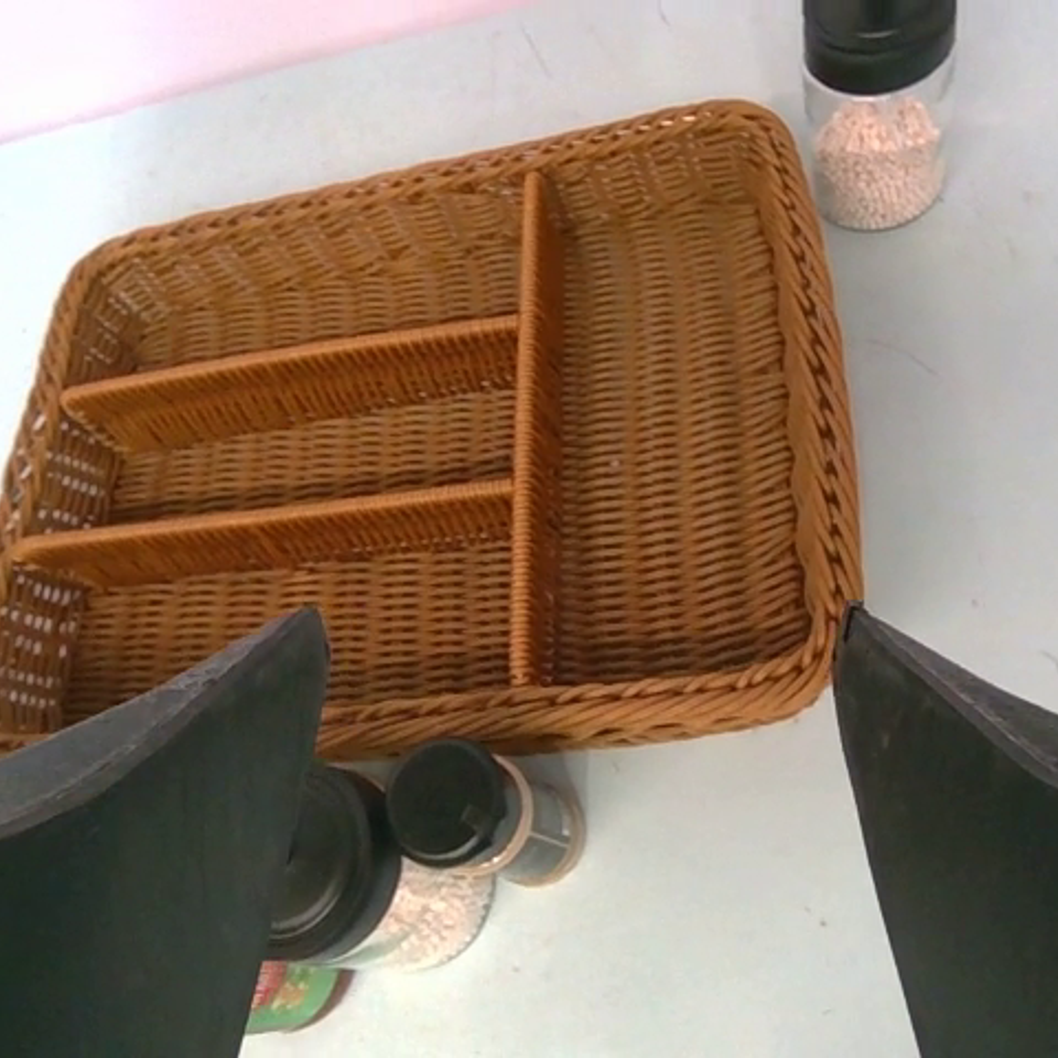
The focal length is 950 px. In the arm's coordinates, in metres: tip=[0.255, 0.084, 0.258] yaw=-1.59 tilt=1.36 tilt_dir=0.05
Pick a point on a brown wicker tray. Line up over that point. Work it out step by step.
Brown wicker tray: pixel (437, 402)
Where the gripper would land: (758, 847)
Offset right in the image: about -0.144 m
Offset up in the image: about 0.221 m
Image right, in the arm's axes = (cos(yaw), sin(yaw)) = (cos(-1.59), sin(-1.59)) = (-0.019, -1.000)
Image up, in the arm's axes = (-sin(yaw), cos(yaw)) = (1.000, -0.019)
Move = offset right * image right + offset up * image up = -0.144 * (-0.019, -1.000) + 0.221 * (1.000, -0.019) = (0.224, 0.140) m
Target = tip + move = (0.255, 0.084) + (0.224, 0.140) = (0.479, 0.224) m
Distance to move = sqrt(0.224^2 + 0.140^2) = 0.264 m
Lined up before the move (within 0.02 m)? 0.264 >= 0.02, so no
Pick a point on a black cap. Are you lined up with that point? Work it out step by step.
Black cap: pixel (878, 42)
Where the gripper would land: (758, 847)
Offset right in the image: about 0.084 m
Offset up in the image: about 0.297 m
Image right, in the arm's axes = (cos(yaw), sin(yaw)) = (cos(-1.59), sin(-1.59)) = (-0.019, -1.000)
Image up, in the arm's axes = (-sin(yaw), cos(yaw)) = (1.000, -0.019)
Move = offset right * image right + offset up * image up = 0.084 * (-0.019, -1.000) + 0.297 * (1.000, -0.019) = (0.295, -0.090) m
Target = tip + move = (0.255, 0.084) + (0.295, -0.090) = (0.550, -0.006) m
Distance to move = sqrt(0.295^2 + (-0.090)^2) = 0.308 m
Lined up (within 0.02 m)? 0.308 >= 0.02, so no
